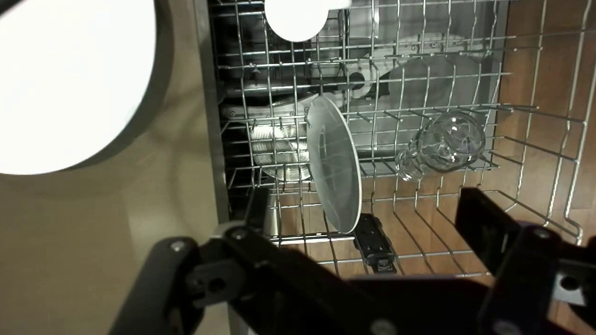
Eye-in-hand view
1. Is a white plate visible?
yes
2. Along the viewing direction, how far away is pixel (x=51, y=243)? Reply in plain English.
Pixel (x=51, y=243) has a depth from the camera of 27.7 cm.
